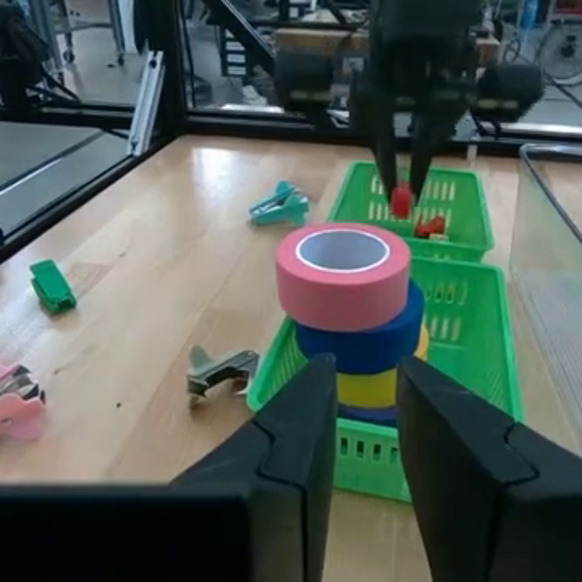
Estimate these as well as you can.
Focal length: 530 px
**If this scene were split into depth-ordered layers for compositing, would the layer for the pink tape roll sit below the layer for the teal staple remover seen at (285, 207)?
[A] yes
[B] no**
B

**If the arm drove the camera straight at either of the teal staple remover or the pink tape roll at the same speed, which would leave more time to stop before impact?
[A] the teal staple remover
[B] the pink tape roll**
A

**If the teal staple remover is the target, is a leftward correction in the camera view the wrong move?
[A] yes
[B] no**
B

